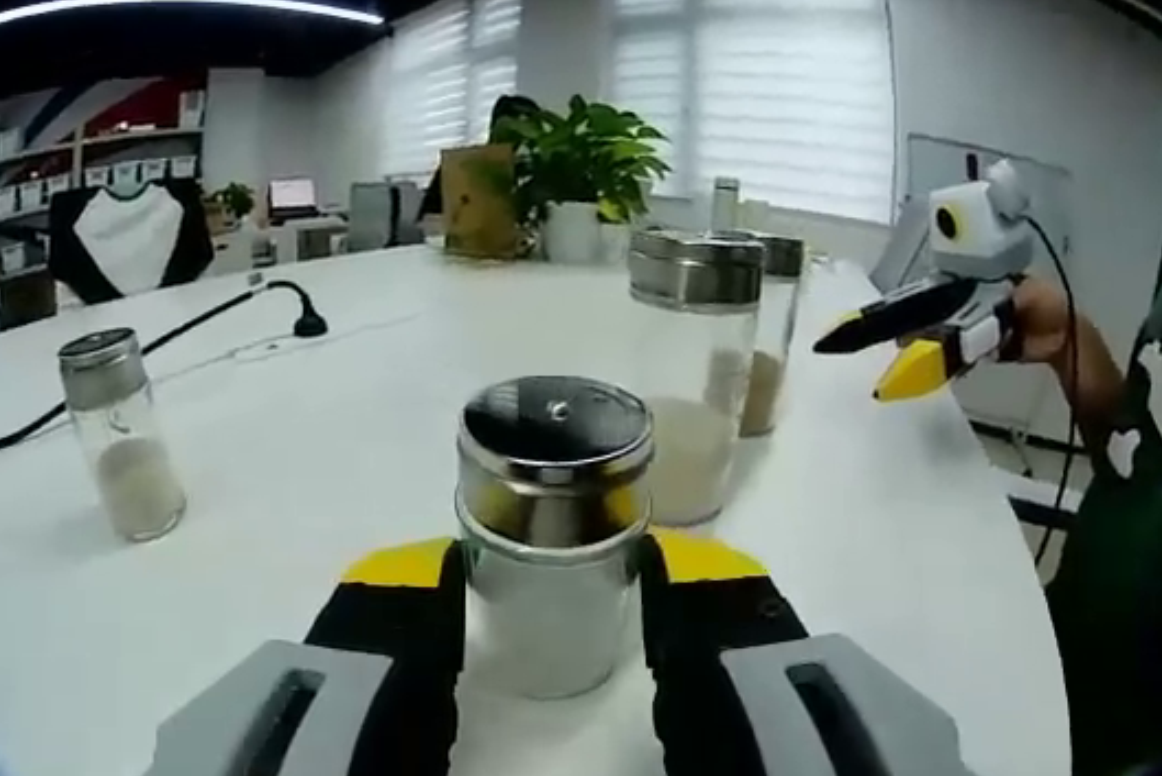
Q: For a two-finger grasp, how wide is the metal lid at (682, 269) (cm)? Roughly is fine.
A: I'd estimate 3 centimetres.
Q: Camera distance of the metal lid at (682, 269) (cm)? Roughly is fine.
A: Roughly 16 centimetres.
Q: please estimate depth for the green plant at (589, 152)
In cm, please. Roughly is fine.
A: It's 89 centimetres away.
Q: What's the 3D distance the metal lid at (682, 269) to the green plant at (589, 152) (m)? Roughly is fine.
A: I get 0.80 metres.
